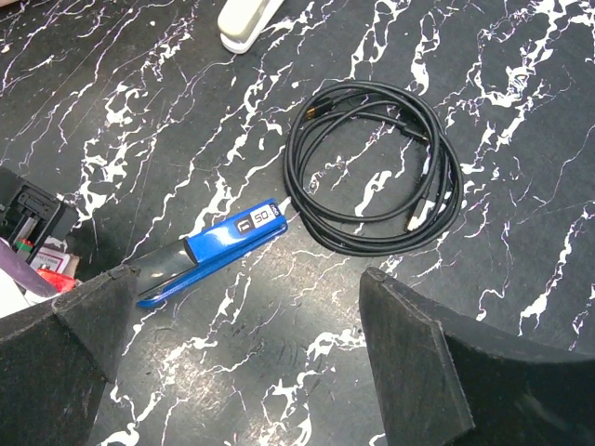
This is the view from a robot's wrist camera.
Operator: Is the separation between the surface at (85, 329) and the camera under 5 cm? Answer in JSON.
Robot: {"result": false}
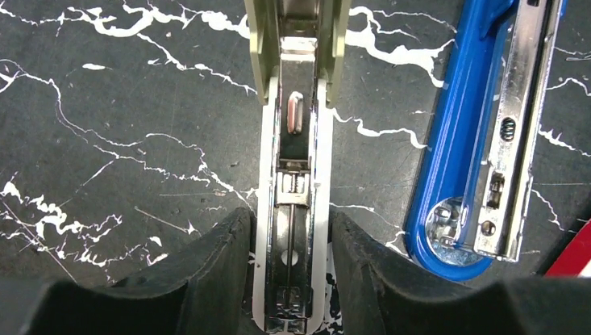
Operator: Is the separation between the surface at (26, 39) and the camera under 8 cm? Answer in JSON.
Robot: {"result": false}
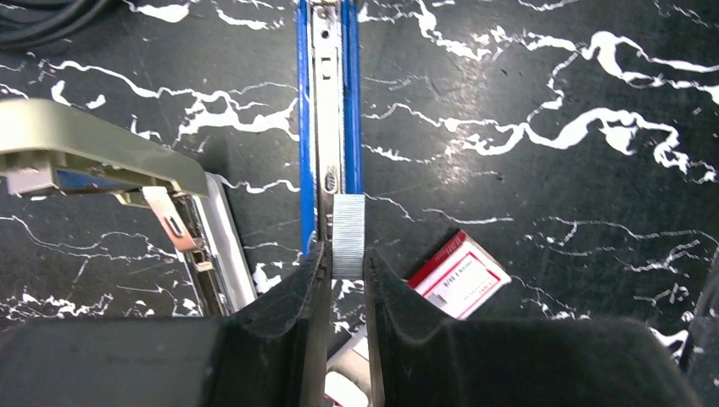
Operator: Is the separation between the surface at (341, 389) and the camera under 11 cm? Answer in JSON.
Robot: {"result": false}
